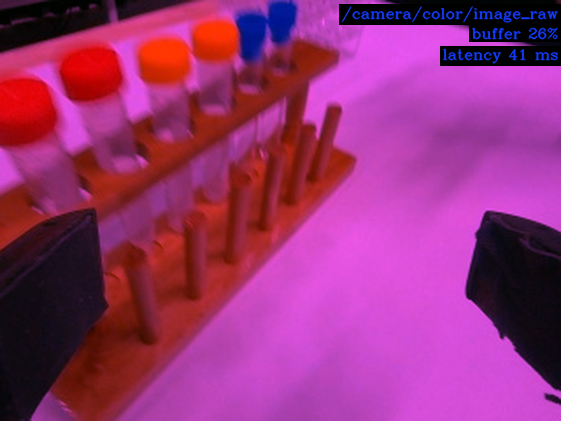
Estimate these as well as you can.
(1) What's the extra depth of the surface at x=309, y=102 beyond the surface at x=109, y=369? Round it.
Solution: 21 cm
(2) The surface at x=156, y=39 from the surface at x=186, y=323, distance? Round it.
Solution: 13 cm
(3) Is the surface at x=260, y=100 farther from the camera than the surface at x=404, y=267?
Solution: no
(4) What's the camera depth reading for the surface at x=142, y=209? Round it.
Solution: 18 cm
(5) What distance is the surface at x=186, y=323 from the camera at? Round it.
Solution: 18 cm
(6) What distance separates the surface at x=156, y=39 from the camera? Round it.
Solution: 14 cm
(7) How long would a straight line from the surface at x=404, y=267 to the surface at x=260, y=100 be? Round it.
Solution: 13 cm
